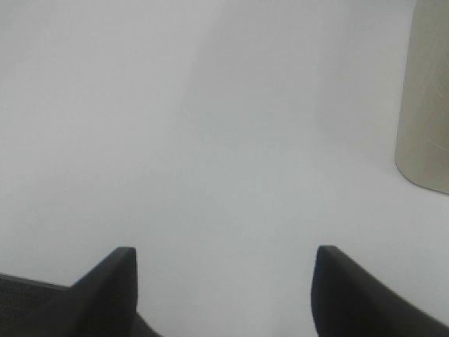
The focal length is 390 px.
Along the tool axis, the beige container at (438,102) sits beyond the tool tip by 0.211 m.
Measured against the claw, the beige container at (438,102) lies right.
